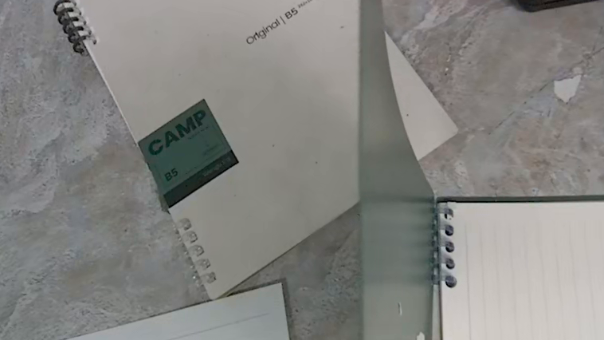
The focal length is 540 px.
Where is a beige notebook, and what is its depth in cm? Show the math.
Position in the image: (213, 28)
Edge pixels: (136, 141), (356, 21)
Span in the image = √((356 - 136)² + (141 - 21)²) = 251 px
Actual span ≈ 17.5 cm
Distance = focal length × actual span / span in the image = 540 × 17.5 / 251 = 37.6 cm
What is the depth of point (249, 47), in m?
0.392
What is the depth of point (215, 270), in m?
0.342
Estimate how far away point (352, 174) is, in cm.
35.3
